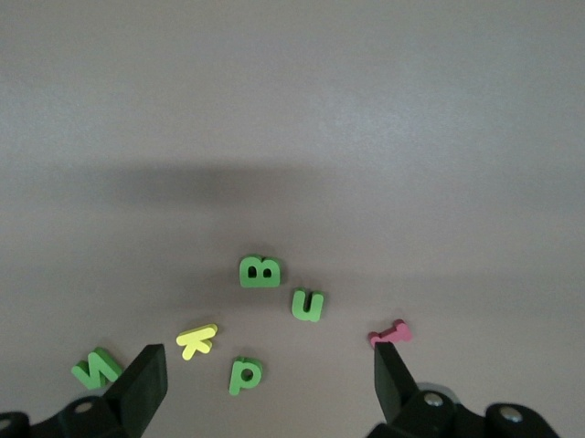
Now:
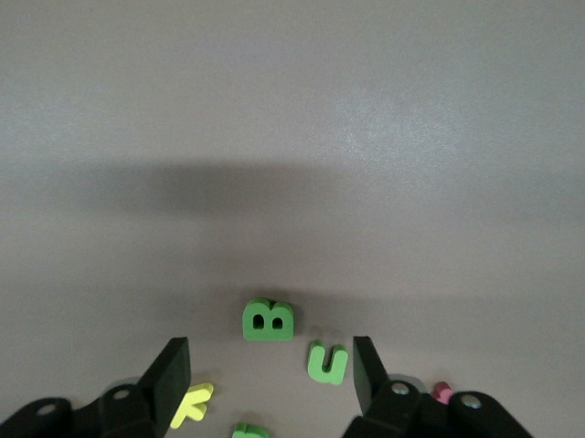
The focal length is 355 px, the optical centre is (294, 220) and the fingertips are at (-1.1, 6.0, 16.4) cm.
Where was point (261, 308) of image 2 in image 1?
[254, 261]
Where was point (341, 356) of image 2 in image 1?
[318, 298]
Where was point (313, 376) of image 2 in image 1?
[295, 315]
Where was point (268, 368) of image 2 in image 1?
[260, 310]
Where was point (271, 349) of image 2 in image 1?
[262, 293]
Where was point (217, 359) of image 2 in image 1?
[219, 304]
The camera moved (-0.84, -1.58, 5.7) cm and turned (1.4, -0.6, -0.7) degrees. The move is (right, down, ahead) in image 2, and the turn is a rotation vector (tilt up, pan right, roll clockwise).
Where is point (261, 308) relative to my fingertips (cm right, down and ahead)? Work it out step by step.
In image 1: (254, 261)
Lens distortion: small
Corrected for the turn = (254, 261) rotated by (-1.4, 0.6, 0.7) degrees = (257, 269)
Disparity in y = 269 - 308 = -39 px
Pixels from centre = 269 - 220 = 49 px
Depth = (focal length * move down - pixels from centre * move ahead) / disparity = (355 * (-1.58) - 49 * 5.7) / (-39) = (-560.9 - 279.3) / (-39) = -840.2 / (-39) = 21.5 cm
Right of the camera = (x - centre x) * depth / focal length = (261 - 294) * 21.5 / 355 = -2.0 cm
Down from the camera = (y - centre y) * depth / focal length = (308 - 220) * 21.5 / 355 = 5.3 cm
From the fingertips = (right, down, depth) - fingertips = (-2.0, 5.3, 21.5) - (-1.1, 6.0, 16.4) = (-0.9, -0.7, 5.1) cm
Between the fingers? no
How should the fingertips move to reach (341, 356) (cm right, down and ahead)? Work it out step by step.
In image 1: (318, 298)
Lens distortion: small
Corrected for the turn = (318, 298) rotated by (-1.4, 0.6, 0.7) degrees = (321, 308)
Disparity in y = 308 - 356 = -48 px
Pixels from centre = 308 - 220 = 88 px
Depth = (focal length * move down - pixels from centre * move ahead) / disparity = (355 * (-1.58) - 88 * 5.7) / (-48) = (-560.9 - 501.6) / (-48) = -1062.5 / (-48) = 22.1 cm
Right of the camera = (x - centre x) * depth / focal length = (341 - 294) * 22.1 / 355 = 2.9 cm
Down from the camera = (y - centre y) * depth / focal length = (356 - 220) * 22.1 / 355 = 8.5 cm
From the fingertips = (right, down, depth) - fingertips = (2.9, 8.5, 22.1) - (-1.1, 6.0, 16.4) = (4.0, 2.5, 5.7) cm
Between the fingers? no
